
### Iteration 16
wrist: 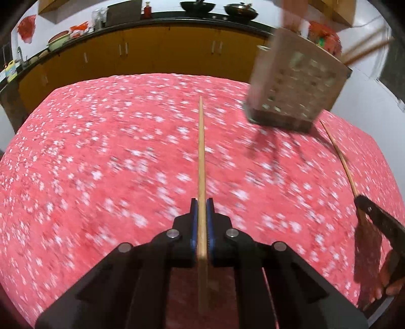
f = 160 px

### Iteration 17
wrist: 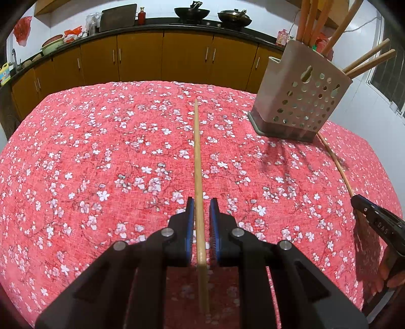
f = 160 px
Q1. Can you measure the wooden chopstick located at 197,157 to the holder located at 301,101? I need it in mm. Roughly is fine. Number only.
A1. 159

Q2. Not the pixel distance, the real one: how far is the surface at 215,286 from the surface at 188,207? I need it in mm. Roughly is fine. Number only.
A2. 66

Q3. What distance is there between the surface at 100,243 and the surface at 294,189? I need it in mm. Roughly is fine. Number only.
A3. 200

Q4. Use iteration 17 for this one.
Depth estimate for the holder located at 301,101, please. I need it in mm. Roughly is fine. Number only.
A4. 165

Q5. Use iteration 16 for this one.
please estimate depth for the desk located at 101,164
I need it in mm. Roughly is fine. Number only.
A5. 143

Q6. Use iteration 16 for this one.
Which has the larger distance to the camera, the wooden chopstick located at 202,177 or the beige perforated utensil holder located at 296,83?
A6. beige perforated utensil holder

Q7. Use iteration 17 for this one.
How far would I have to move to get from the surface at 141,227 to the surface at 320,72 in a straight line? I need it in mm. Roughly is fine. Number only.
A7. 255

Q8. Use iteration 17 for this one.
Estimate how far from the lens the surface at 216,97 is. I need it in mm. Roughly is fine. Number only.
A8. 261

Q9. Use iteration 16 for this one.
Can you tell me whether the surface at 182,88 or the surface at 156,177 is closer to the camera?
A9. surface at 156,177

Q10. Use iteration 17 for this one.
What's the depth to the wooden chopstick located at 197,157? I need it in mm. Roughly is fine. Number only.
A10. 156

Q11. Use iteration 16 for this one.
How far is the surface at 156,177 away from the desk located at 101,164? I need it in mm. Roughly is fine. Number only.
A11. 66

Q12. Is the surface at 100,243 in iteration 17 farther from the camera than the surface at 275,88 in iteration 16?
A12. no

